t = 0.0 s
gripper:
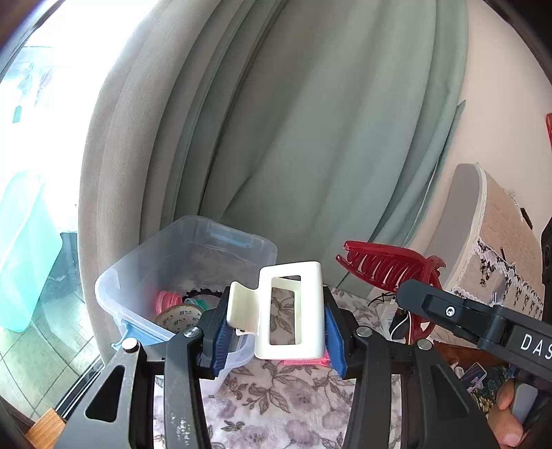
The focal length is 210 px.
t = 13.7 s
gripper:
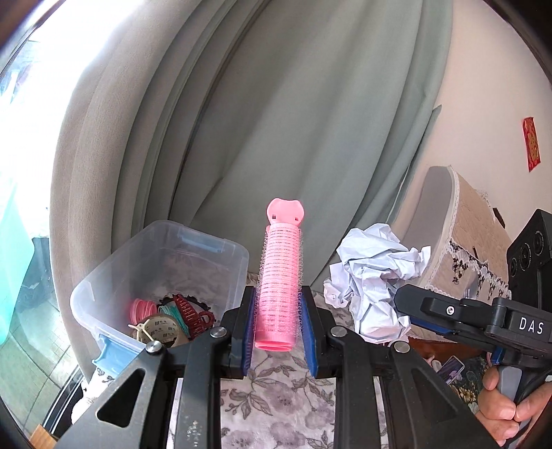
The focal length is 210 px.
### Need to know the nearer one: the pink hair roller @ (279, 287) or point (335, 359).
Point (335, 359).

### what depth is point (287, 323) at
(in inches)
3.8 in.

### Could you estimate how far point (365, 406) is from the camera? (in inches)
1.6 in.

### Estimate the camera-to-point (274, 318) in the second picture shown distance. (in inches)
3.9 in.

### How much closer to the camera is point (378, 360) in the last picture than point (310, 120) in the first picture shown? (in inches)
14.4 in.

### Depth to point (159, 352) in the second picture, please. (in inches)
2.3 in.

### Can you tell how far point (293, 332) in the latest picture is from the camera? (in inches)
3.8 in.

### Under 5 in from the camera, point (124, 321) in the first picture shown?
No.

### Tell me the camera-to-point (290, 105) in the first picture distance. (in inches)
16.7 in.

